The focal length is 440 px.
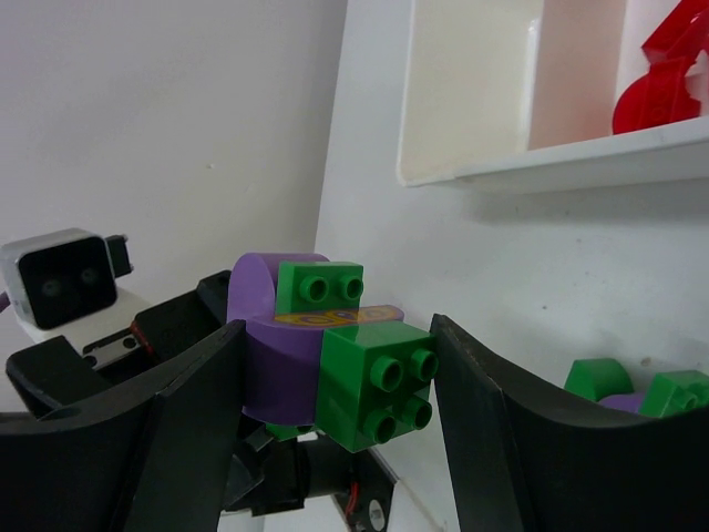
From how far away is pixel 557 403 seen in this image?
0.242ft

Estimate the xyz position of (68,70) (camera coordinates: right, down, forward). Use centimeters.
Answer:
(-38.6, -26.6, 57.9)

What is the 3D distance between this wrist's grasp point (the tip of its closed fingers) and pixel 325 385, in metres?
0.026

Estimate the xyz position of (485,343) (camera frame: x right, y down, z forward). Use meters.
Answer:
(0.099, 0.056, 0.334)

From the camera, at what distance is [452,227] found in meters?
0.380

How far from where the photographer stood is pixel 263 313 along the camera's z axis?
15.6 cm

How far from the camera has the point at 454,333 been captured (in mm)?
122

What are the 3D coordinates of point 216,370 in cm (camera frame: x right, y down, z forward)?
(-3.5, 2.6, 11.0)

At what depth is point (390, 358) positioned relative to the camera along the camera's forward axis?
0.385 ft

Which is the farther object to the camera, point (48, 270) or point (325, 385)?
point (48, 270)

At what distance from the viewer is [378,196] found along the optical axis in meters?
0.513

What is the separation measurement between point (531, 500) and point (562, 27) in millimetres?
233

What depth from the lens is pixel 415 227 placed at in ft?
1.427

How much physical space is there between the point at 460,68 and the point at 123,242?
0.792 ft

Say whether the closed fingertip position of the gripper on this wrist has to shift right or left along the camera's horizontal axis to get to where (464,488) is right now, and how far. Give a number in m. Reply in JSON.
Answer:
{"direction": "right", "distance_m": 0.031}

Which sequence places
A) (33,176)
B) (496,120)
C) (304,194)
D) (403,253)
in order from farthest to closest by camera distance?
(304,194) → (33,176) → (403,253) → (496,120)

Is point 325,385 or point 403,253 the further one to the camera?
point 403,253

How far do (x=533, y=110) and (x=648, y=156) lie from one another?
72mm

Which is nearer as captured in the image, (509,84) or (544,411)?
(544,411)

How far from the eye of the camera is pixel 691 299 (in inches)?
8.14

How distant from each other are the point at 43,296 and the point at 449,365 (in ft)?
0.676

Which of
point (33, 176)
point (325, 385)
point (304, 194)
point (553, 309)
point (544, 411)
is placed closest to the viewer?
point (544, 411)

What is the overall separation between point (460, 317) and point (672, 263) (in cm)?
17.0

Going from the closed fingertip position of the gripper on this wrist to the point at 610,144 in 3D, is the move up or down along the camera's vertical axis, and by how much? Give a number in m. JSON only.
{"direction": "up", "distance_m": 0.062}

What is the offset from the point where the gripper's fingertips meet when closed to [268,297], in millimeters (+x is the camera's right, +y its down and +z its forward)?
(-26, -9, 5)

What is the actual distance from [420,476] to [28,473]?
40.2cm

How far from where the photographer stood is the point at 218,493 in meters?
0.110
